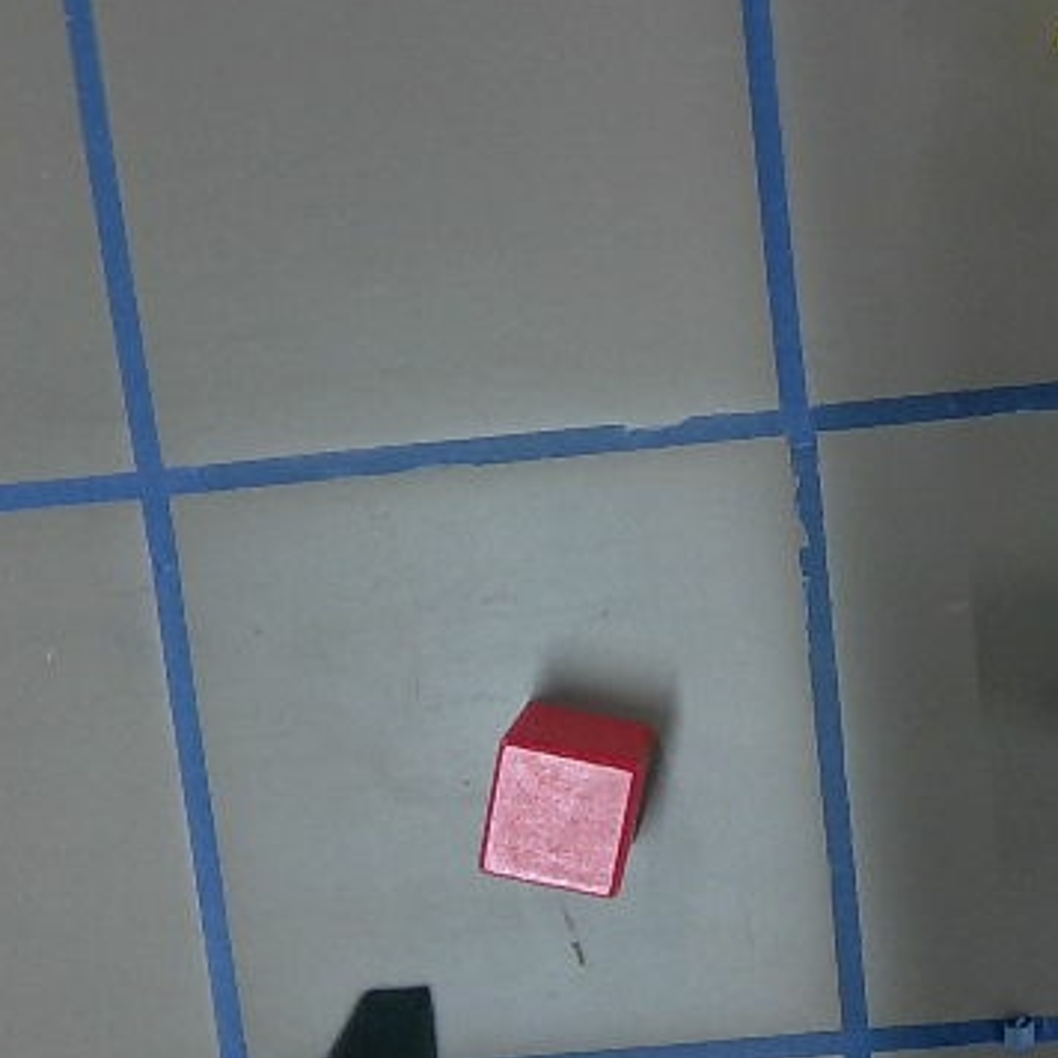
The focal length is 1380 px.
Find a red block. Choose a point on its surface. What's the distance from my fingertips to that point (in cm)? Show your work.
Where the fingertips would meet: at (845, 1011), depth ≈ 16.0 cm
Red block: at (569, 777), depth ≈ 46.4 cm
Forward = object depth - fingertip depth = 46.4 - 16.0 = 30.4 cm
Right of the fingertips ≈ -7.0 cm
Down from the fingertips ≈ 3.0 cm
Straight-line distance = √(forward² + right² + down²) = √(30.4² + (-7.0)² + 3.0²) = 31.3 cm
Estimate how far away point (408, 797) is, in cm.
52.0
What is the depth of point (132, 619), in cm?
51.4
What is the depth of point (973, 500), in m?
0.50
